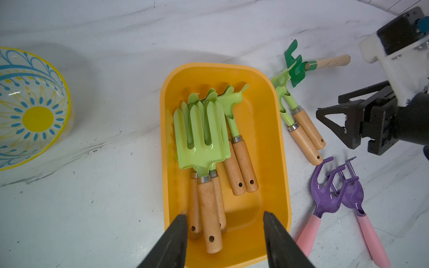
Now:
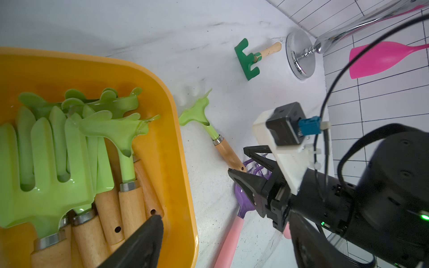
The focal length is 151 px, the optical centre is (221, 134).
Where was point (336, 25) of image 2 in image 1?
out of view
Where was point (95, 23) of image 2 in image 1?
[213, 43]
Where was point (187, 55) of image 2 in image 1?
[273, 60]
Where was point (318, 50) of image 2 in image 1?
out of view
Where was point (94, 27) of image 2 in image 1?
[212, 46]
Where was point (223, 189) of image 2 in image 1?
[300, 185]
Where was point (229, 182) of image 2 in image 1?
[306, 179]
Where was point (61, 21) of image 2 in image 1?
[196, 45]
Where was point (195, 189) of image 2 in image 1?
hidden
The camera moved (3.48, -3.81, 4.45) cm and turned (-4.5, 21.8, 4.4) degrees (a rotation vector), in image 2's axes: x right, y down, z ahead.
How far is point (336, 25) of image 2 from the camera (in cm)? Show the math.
In image 1: out of view, so can't triangulate
Depth by eye ≈ 57.0 cm
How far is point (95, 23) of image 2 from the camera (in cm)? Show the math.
In image 1: (213, 43)
Lens distortion: small, but non-square pixels can throw off triangulation
Depth by eye ≈ 19.0 cm
